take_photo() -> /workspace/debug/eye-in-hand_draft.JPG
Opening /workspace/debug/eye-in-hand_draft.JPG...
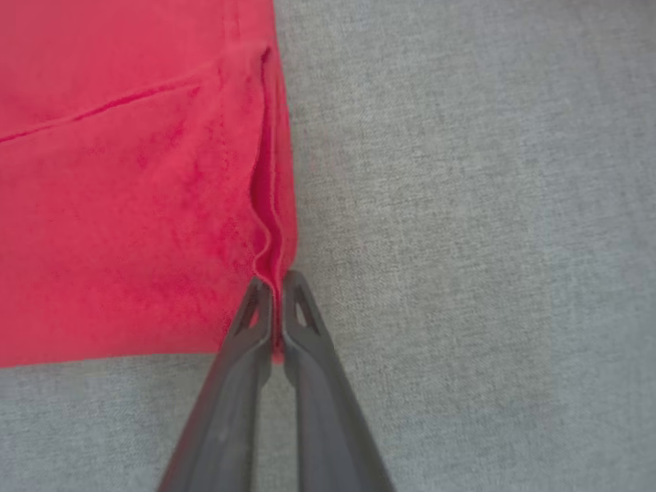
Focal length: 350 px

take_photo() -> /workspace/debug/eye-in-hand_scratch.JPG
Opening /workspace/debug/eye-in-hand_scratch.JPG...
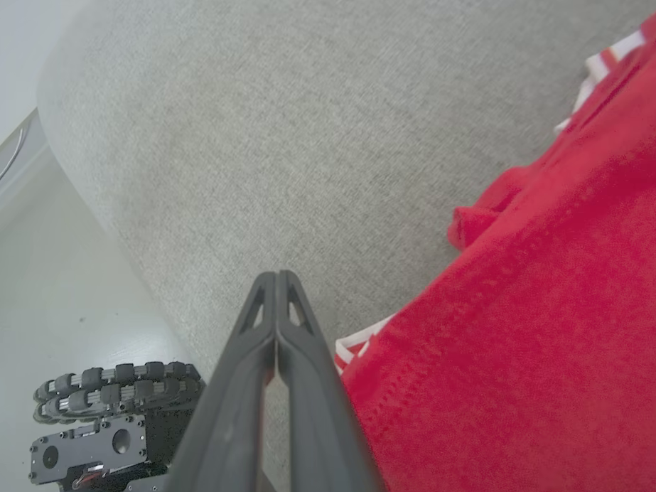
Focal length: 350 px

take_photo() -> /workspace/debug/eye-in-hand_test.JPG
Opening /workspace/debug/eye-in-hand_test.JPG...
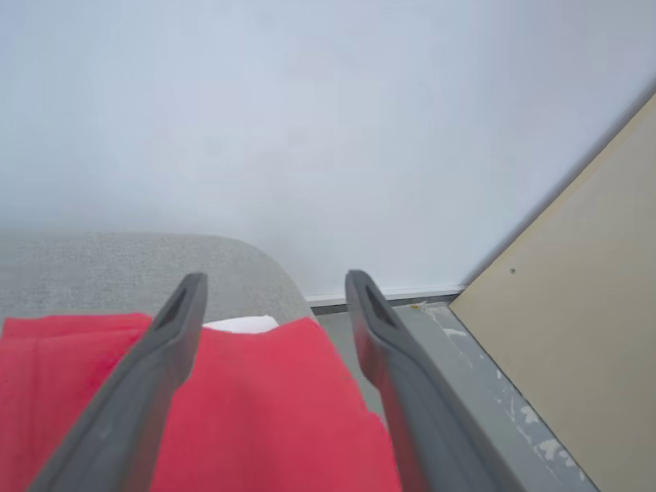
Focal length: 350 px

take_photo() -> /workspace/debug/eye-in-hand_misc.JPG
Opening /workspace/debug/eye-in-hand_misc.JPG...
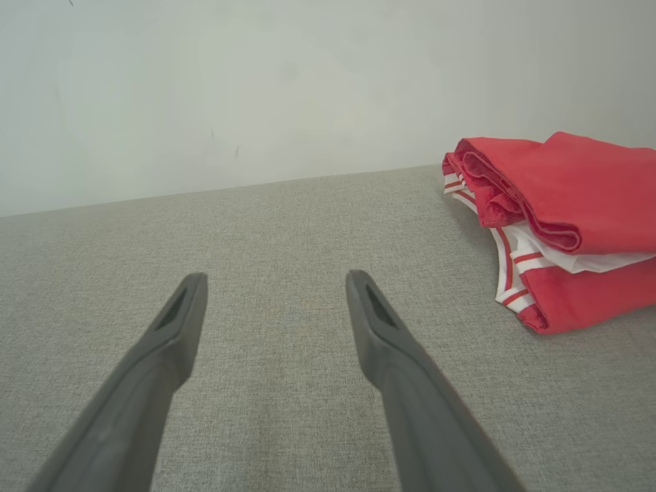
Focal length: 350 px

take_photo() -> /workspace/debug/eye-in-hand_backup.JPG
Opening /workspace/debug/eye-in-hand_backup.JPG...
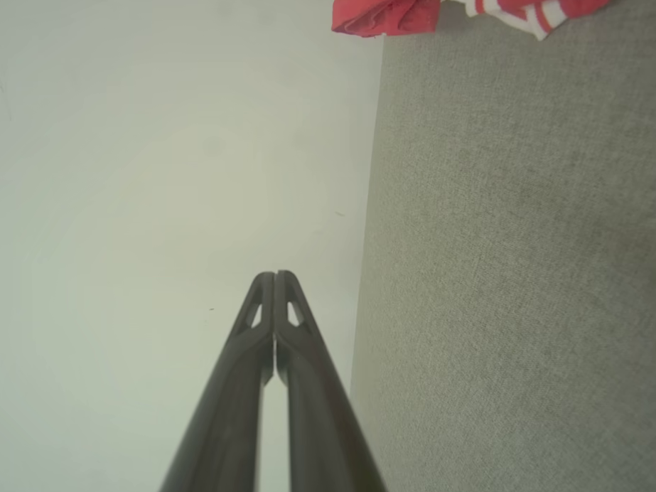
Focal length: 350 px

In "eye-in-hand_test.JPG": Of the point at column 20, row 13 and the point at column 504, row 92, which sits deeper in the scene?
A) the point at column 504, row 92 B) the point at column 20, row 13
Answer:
A
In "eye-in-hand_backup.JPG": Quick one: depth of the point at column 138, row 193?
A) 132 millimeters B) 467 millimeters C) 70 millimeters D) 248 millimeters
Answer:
B
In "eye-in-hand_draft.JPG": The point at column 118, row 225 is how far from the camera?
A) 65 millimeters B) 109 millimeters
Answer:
B
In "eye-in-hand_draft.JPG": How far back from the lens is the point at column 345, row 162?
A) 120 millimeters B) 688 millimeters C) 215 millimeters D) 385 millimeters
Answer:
A
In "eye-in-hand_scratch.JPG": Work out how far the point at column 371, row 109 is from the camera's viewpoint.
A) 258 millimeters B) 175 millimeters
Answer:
B
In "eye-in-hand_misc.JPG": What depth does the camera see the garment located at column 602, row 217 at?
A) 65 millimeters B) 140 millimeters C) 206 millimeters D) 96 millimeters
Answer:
C
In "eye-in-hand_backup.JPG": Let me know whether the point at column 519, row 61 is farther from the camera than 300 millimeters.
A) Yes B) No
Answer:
B
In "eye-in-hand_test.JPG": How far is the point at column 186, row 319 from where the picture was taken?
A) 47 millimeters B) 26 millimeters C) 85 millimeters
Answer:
C
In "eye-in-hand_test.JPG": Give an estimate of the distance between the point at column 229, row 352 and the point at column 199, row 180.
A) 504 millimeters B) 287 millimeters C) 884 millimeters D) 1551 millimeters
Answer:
B
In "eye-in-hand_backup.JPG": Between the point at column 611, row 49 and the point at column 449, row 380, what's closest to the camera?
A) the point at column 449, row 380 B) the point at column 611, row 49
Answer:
B
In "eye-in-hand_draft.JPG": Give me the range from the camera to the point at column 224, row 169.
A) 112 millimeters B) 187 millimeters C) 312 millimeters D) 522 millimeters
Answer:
A
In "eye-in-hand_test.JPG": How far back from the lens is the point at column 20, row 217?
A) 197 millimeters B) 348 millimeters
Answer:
B
